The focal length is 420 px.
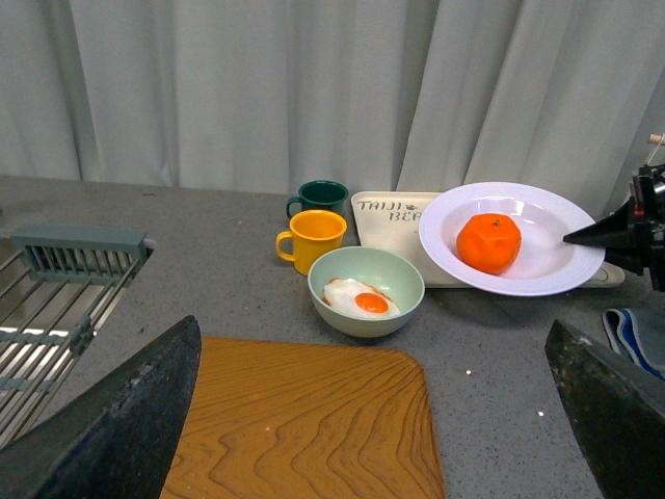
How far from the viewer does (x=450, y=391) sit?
0.423 m

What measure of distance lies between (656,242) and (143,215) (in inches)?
27.98

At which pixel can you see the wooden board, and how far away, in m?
(301,426), 0.370 m

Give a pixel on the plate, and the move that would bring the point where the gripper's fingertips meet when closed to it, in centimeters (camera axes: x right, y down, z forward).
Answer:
[553, 252], offset (26.9, -2.3, 41.7)

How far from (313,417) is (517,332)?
0.281m

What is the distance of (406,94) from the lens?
2.241ft

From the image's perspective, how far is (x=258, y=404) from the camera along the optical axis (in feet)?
1.271

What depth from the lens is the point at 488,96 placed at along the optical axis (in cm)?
68.9

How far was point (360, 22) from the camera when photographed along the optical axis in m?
0.614

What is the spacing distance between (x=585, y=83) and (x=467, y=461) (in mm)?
606

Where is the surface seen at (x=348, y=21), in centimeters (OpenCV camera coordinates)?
(2.5, -35.2, 61.8)

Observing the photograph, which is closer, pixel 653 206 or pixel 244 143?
pixel 653 206

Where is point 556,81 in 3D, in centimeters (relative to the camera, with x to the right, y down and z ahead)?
(36.2, -28.0, 66.2)

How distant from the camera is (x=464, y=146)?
0.732 m

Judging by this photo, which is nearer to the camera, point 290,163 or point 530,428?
point 530,428

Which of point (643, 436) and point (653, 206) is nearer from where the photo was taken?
point (643, 436)

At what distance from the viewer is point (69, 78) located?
27.78 inches

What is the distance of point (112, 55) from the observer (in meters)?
0.656

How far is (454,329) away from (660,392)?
17.56 inches
